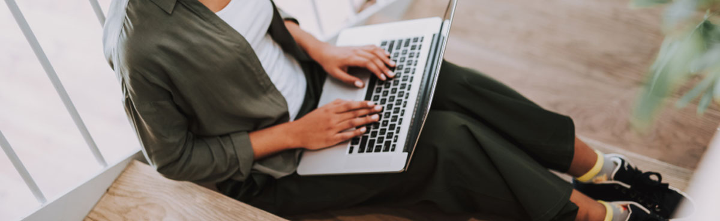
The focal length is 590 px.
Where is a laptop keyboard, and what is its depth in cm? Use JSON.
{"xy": [390, 97], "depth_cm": 120.1}
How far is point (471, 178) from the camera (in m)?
1.152
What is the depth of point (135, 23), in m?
0.964
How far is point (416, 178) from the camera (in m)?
1.170
